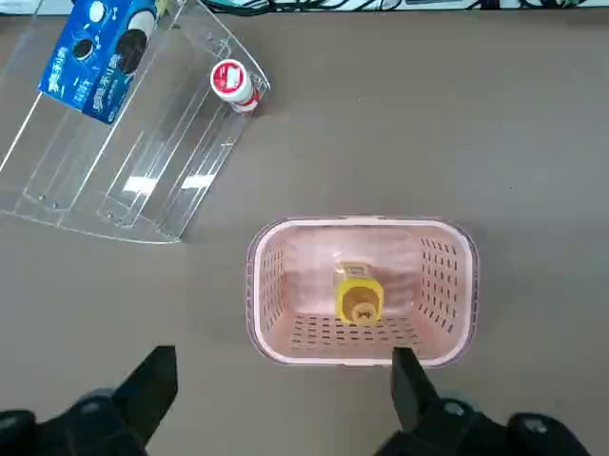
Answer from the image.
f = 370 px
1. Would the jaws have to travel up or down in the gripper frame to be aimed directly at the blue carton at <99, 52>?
In the gripper frame, pointing straight at the blue carton at <99, 52> requires the gripper to move up.
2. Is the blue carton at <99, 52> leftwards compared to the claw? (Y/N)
Y
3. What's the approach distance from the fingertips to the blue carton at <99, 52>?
Only counting the approach direction, the blue carton at <99, 52> is forward of the fingertip plane by 257mm.
